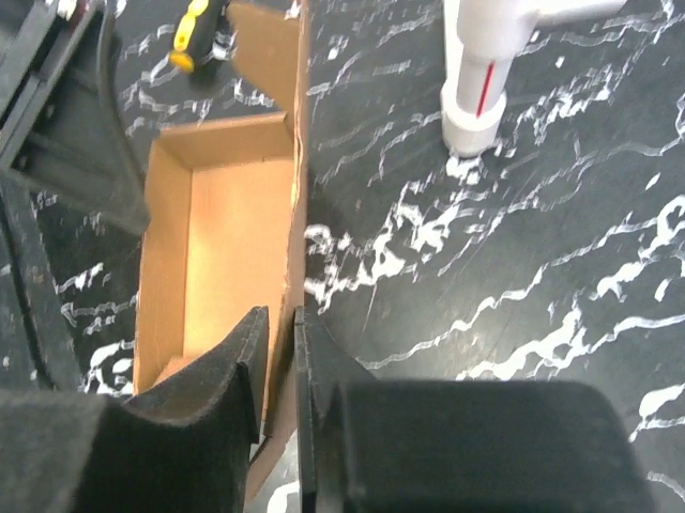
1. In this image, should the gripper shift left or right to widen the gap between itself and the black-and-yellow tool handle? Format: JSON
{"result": "right"}
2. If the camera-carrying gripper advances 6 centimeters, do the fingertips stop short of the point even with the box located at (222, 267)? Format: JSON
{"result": true}
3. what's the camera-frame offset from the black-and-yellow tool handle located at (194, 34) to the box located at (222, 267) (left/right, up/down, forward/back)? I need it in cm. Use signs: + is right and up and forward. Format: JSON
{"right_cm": 2.8, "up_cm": -18.4, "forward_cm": -2.9}
